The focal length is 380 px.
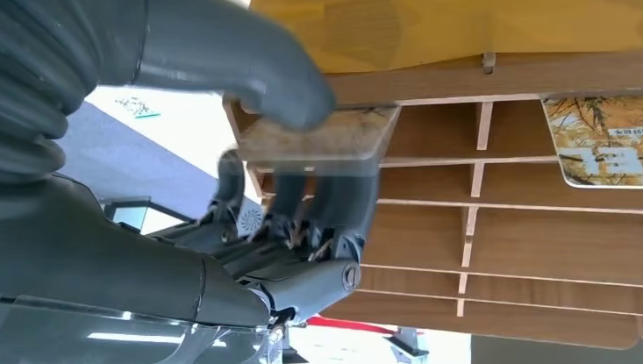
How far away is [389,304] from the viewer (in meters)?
0.228

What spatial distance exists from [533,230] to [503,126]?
69 mm

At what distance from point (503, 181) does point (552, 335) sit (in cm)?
10.9

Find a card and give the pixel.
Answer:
(317, 137)

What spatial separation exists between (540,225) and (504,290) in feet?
0.131

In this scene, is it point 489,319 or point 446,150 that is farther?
point 489,319

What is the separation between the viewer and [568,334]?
0.198 meters

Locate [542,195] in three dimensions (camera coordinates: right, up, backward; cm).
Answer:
(8.5, -0.5, -14.4)

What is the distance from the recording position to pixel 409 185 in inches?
6.45

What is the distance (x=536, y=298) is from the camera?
0.619 ft

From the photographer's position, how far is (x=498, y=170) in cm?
15.3

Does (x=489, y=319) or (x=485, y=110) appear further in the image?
(x=489, y=319)

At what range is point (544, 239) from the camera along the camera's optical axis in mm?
177

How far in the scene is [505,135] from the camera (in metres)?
0.137

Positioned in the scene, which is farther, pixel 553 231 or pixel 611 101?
pixel 553 231

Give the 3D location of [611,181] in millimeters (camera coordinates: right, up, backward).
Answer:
(70, 0, -90)

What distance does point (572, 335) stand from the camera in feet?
0.648

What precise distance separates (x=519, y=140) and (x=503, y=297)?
0.098 metres
